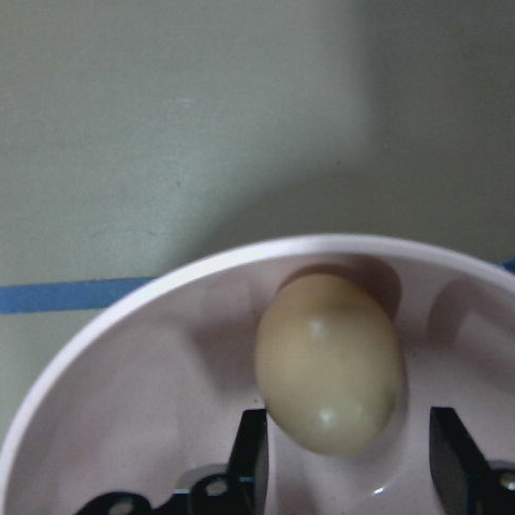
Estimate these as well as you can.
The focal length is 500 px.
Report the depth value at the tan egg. 6 inches
